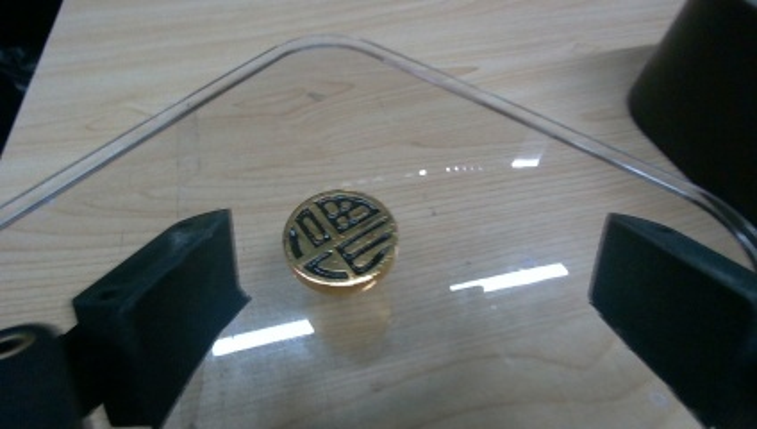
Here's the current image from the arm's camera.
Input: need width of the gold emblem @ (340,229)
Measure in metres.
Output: 0.031 m.
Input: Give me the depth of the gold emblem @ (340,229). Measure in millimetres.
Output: 111 mm.
